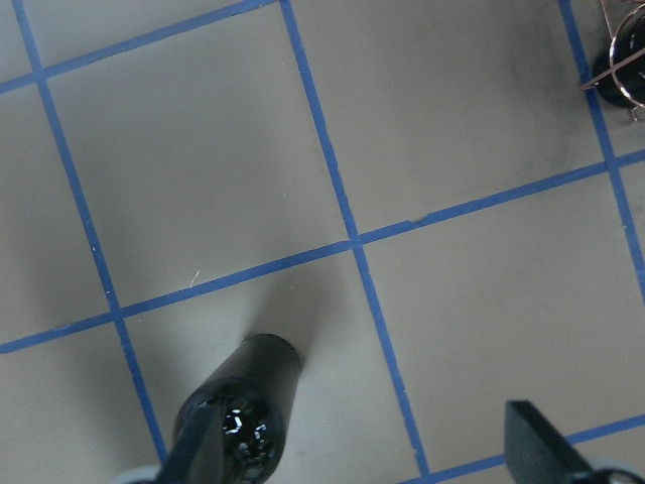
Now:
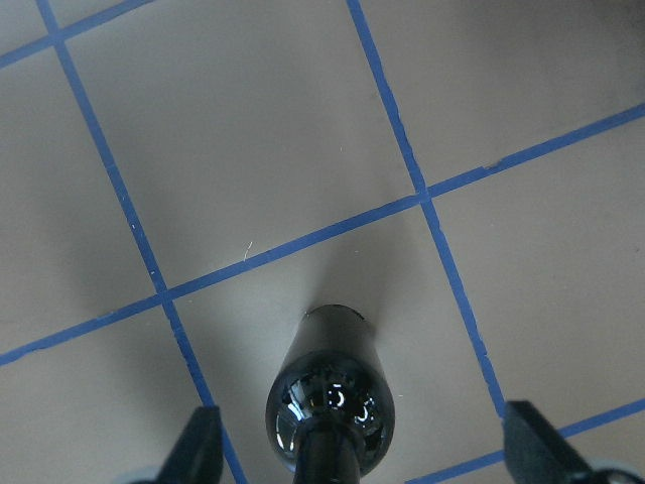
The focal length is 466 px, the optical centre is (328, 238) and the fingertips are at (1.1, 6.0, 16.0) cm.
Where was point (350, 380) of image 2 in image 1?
[248, 408]
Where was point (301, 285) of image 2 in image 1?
[240, 314]
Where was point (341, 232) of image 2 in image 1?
[279, 269]
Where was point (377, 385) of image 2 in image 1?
[272, 414]
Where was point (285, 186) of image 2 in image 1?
[232, 223]
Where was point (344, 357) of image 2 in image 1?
[247, 387]
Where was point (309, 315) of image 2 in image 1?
[245, 341]
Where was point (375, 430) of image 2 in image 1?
[262, 452]
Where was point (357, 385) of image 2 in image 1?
[253, 413]
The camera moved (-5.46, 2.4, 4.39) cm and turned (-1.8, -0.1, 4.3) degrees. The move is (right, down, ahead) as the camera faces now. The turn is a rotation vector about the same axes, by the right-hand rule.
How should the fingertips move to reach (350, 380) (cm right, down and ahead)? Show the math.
Match in image 1: (248, 408)
Lens distortion: small
With the camera's turn undone = (248, 408) rotated by (1.8, 0.1, -4.3) degrees = (262, 397)
Disparity in x = 262 - 350 = -88 px
Pixels from centre = 262 - 328 = -66 px
Depth = (focal length * move right - pixels from centre * move ahead) / disparity = (466 * (-5.46) - (-66) * 4.39) / (-88) = (-2544.36 - (-289.74)) / (-88) = -2254.62 / (-88) = 25.6 cm
Right of the camera = (x - centre x) * depth / focal length = (350 - 328) * 25.6 / 466 = 1.2 cm
Down from the camera = (y - centre y) * depth / focal length = (380 - 238) * 25.6 / 466 = 7.8 cm
Offset = (right, down, depth) - fingertips = (1.2, 7.8, 25.6) - (1.1, 6.0, 16.0) = (0.1, 1.8, 9.6) cm
Between the fingers? no
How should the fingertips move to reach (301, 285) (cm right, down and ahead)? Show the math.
Match in image 1: (240, 314)
Lens distortion: small
With the camera's turn undone = (240, 314) rotated by (1.8, 0.1, -4.3) degrees = (247, 305)
Disparity in x = 247 - 301 = -54 px
Pixels from centre = 247 - 328 = -81 px
Depth = (focal length * move right - pixels from centre * move ahead) / disparity = (466 * (-5.46) - (-81) * 4.39) / (-54) = (-2544.36 - (-355.59)) / (-54) = -2188.77 / (-54) = 40.5 cm
Right of the camera = (x - centre x) * depth / focal length = (301 - 328) * 40.5 / 466 = -2.3 cm
Down from the camera = (y - centre y) * depth / focal length = (285 - 238) * 40.5 / 466 = 4.1 cm
Offset = (right, down, depth) - fingertips = (-2.3, 4.1, 40.5) - (1.1, 6.0, 16.0) = (-3.4, -1.9, 24.5) cm
Between the fingers? no
